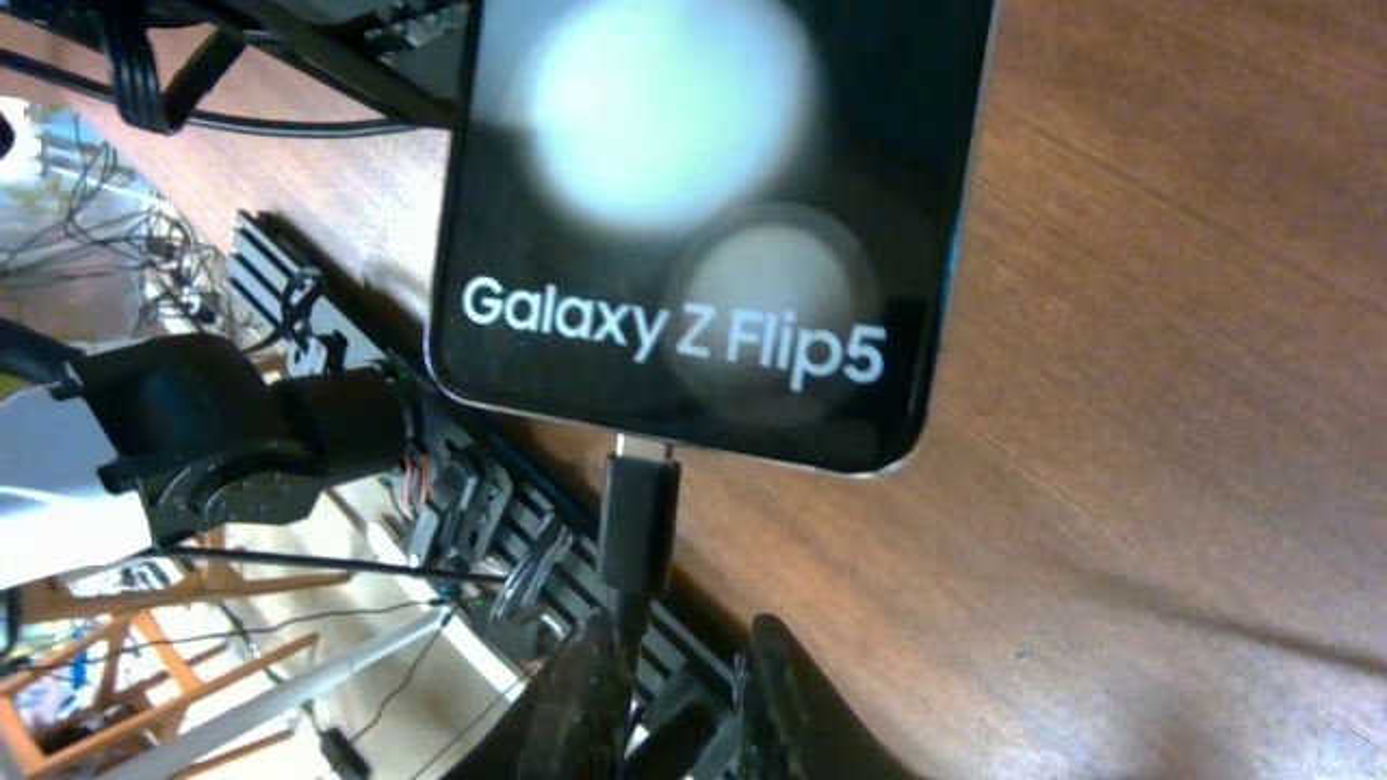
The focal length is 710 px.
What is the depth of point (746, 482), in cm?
33.2
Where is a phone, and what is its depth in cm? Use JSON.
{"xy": [701, 228], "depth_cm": 8.9}
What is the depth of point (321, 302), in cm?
43.3
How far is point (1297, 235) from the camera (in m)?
0.216
